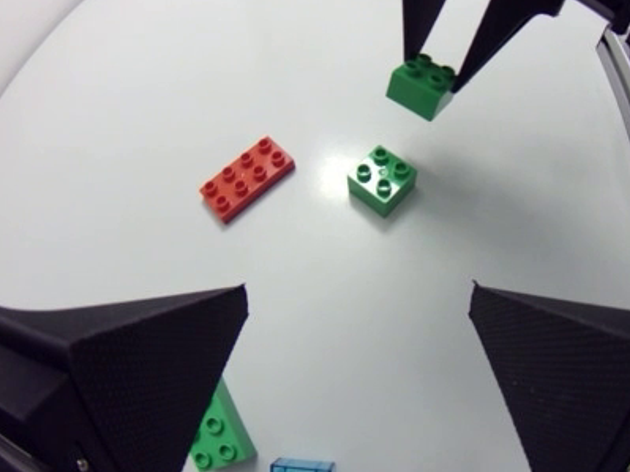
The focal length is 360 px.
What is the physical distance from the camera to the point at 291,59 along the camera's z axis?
0.296 meters

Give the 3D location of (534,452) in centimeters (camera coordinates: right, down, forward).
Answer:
(5.1, 5.5, 6.4)

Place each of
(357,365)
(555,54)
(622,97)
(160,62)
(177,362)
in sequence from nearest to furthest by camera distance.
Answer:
(177,362), (357,365), (622,97), (555,54), (160,62)

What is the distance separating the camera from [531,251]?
0.645 ft

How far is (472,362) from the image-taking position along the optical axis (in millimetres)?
179

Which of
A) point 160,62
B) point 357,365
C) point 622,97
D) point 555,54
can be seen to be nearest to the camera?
point 357,365

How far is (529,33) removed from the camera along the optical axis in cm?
27.8

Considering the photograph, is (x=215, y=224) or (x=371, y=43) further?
(x=371, y=43)

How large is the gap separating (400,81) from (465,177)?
8.5cm

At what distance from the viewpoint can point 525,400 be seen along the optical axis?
73mm

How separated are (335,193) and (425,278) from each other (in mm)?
80

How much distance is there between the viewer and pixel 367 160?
8.61 inches

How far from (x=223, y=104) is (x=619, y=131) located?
0.350 m

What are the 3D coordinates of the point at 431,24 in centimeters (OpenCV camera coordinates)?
(6.5, -12.1, 17.2)

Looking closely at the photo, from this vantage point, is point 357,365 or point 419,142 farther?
point 419,142

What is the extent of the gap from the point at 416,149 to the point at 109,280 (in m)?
0.242

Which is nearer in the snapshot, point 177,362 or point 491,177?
point 177,362

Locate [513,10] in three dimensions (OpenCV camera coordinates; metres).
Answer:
(0.089, -0.102, 0.121)

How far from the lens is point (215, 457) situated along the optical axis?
0.161m

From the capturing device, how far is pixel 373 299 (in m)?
0.203

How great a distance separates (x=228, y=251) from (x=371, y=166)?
10.6 cm

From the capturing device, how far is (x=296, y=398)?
187mm

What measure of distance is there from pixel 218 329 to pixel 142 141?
24.9 centimetres
